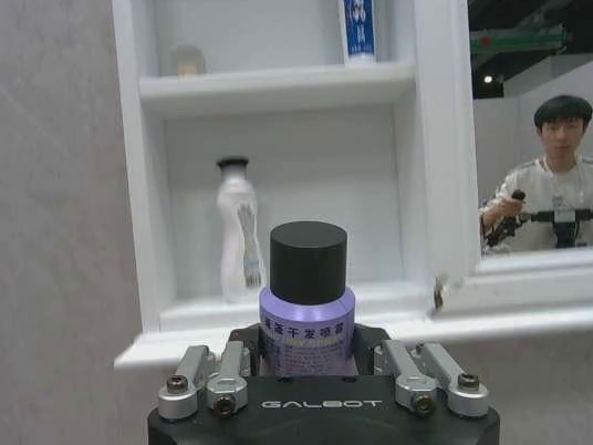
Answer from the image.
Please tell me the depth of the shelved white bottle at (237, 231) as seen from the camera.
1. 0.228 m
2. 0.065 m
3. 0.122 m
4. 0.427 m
4. 0.427 m
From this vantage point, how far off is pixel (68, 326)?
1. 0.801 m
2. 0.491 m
2. 0.491 m
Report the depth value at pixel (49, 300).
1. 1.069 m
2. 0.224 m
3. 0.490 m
3. 0.490 m
